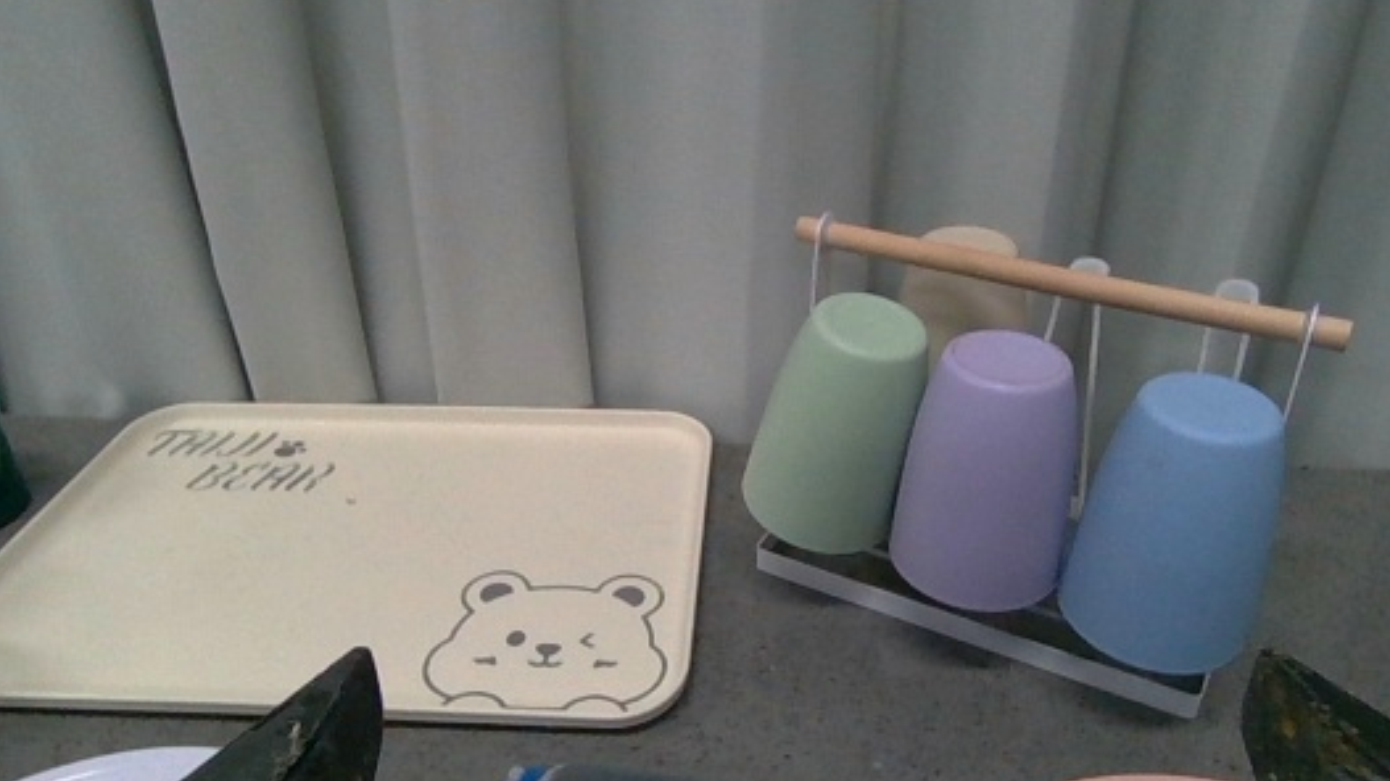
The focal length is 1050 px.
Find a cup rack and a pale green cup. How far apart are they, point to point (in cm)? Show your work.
Cup rack: at (1035, 637), depth: about 49.8 cm
Pale green cup: at (842, 407), depth: about 46.5 cm
Gap in the image plane: about 14.4 cm
Depth gap = 49.8 - 46.5 = 3.3 cm
Distance = sqrt(gap in the image plane^2 + depth gap^2) = sqrt(14.4^2 + 3.3^2) = 14.8 cm
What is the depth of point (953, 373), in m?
0.43
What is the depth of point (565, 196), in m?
0.61
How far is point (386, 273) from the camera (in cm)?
66.6
